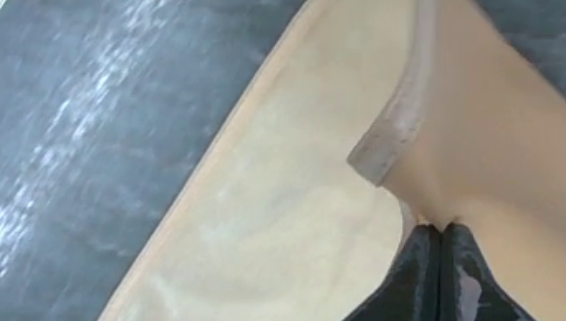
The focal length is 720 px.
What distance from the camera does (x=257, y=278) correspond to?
306 millimetres

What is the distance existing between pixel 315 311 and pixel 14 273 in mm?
123

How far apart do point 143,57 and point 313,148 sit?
0.076 m

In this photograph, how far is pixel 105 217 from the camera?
1.044ft

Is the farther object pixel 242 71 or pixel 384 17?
pixel 242 71

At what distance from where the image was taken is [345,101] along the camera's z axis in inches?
11.23

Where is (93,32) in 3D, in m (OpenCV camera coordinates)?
(-0.070, -0.050, 0.298)

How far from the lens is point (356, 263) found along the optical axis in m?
0.293

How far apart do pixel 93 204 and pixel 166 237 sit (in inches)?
1.24

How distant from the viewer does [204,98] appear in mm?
307

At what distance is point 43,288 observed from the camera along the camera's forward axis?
12.78 inches

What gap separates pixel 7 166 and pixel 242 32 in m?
0.105

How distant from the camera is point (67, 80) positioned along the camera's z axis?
302 mm

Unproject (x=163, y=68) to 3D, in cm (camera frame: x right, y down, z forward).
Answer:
(-4.6, -3.7, 30.3)

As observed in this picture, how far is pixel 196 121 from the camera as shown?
1.013 ft

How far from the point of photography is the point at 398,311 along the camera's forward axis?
0.312ft

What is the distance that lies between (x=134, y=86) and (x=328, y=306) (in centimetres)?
11.8

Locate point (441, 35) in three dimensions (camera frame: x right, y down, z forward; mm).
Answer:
(64, -51, 284)

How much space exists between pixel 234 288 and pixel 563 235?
14.3cm
